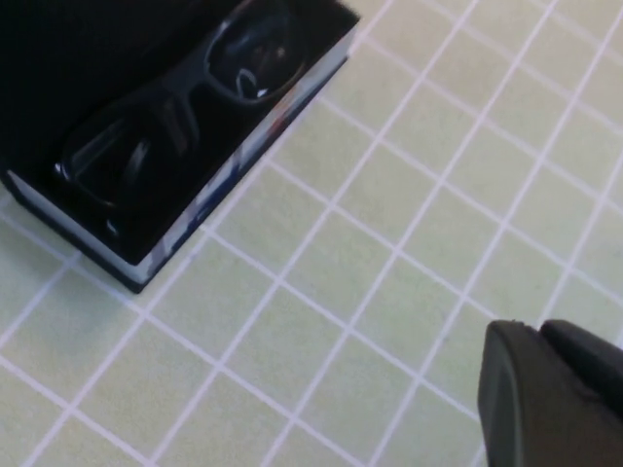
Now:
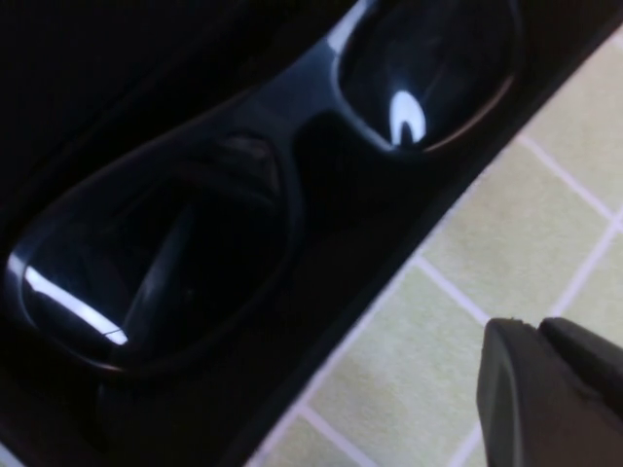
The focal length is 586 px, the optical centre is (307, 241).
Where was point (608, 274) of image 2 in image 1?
[374, 164]
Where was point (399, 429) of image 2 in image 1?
[263, 242]
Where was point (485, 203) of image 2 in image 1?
[304, 133]
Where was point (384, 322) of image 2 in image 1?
[253, 193]
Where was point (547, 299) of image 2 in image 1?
[341, 177]
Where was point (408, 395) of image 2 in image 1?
[267, 226]
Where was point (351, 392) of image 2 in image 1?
[237, 226]
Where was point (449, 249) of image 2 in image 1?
[286, 156]
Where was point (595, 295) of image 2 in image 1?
[366, 174]
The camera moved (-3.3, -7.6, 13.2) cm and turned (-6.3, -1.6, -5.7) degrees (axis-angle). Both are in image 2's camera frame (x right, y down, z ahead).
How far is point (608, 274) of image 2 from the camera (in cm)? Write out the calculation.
In image 1: (374, 164)
Lens distortion: small
With the camera's turn undone = (374, 164) rotated by (6.3, 1.6, 5.7) degrees = (403, 105)
Disparity in x = 403 - 608 = -205 px
Pixels from centre = 403 - 307 = 96 px
Depth = (focal length * move right - pixels from centre * move ahead) / disparity = (586 * (-3.3) - 96 * 13.2) / (-205) = (-1933.8 - 1267.2) / (-205) = -3201 / (-205) = 15.6 cm
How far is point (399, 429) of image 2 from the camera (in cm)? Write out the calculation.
In image 1: (263, 242)
Lens distortion: small
With the camera's turn undone = (263, 242) rotated by (6.3, 1.6, 5.7) degrees = (283, 174)
Disparity in y = 174 - 429 = -255 px
Pixels from centre = 174 - 241 = -67 px
Depth = (focal length * move down - pixels from centre * move ahead) / disparity = (586 * (-7.6) - (-67) * 13.2) / (-255) = (-4453.6 - (-884.4)) / (-255) = -3569.2 / (-255) = 14.0 cm
